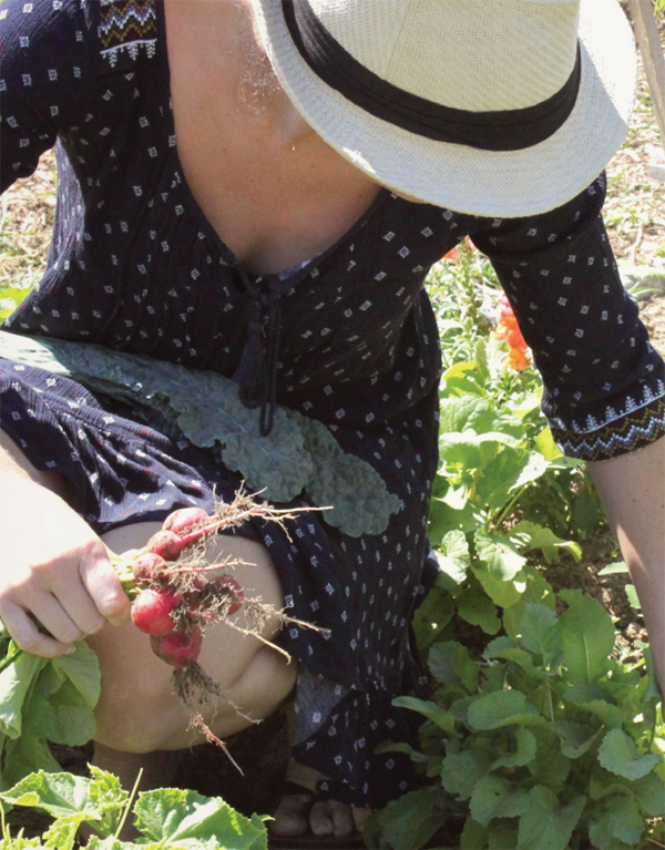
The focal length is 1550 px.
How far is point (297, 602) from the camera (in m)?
1.089
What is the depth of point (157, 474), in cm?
107.0
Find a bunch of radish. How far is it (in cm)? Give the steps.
Position in the image: (194, 593)
Edge pixels: (192, 722), (201, 509)
Apparent size = √((201 − 192)² + (722 − 509)²) = 213 px
Real size ≈ 13.6 cm
Depth = focal length × real size ÷ apparent size = 1550 × 13.6 ÷ 213 = 99.0 cm
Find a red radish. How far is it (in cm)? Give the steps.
Position in the image: (155, 611)
Edge pixels: (139, 627), (173, 593)
Apparent size = √((173 − 139)² + (627 − 593)²) = 48 px
Real size ≈ 3.0 cm
Depth = focal length × real size ÷ apparent size = 1550 × 3.0 ÷ 48 = 96.9 cm
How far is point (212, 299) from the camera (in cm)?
111.5
